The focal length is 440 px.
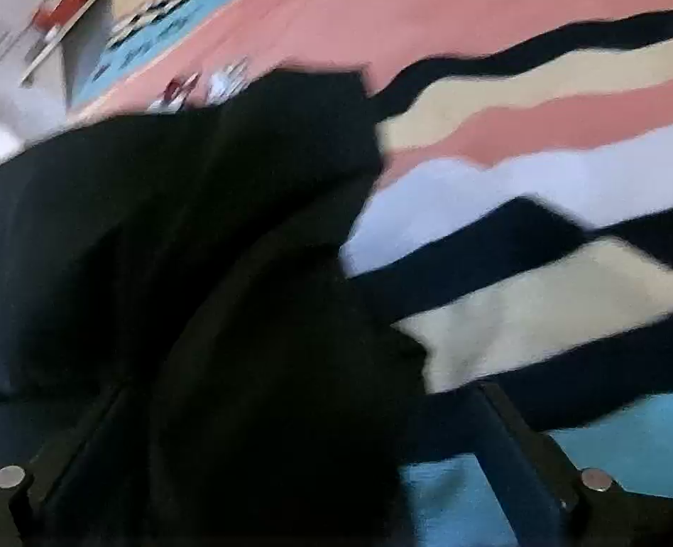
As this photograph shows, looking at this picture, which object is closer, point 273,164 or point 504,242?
point 273,164

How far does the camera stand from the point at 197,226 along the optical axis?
15.1cm

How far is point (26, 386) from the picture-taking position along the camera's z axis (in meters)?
0.135

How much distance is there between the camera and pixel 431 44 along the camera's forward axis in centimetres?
34.1

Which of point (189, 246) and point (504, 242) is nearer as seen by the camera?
point (189, 246)

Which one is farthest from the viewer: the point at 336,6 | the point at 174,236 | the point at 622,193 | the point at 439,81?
the point at 336,6

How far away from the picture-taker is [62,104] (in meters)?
1.247

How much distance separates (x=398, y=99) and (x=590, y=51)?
0.155 metres

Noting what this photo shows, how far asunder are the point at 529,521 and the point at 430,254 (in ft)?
0.583

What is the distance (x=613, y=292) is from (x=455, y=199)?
0.106m

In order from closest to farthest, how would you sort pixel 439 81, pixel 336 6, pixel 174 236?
pixel 174 236 → pixel 439 81 → pixel 336 6

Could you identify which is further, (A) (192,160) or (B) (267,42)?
(B) (267,42)

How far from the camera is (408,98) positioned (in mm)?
313

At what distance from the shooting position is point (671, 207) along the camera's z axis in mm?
174

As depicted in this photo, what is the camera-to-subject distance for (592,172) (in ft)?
0.677

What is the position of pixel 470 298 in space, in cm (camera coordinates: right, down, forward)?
(6.7, 1.3, 21.4)

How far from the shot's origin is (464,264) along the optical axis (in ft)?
0.732

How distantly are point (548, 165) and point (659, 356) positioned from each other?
12.4 centimetres

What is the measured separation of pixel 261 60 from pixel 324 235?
418 millimetres

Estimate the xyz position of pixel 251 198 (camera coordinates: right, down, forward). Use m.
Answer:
(-0.031, -0.027, 0.156)

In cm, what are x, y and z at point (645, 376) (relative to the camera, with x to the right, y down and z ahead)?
(12.5, 4.1, 14.2)

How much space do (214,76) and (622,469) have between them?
0.595m

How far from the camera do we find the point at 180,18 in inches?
33.66
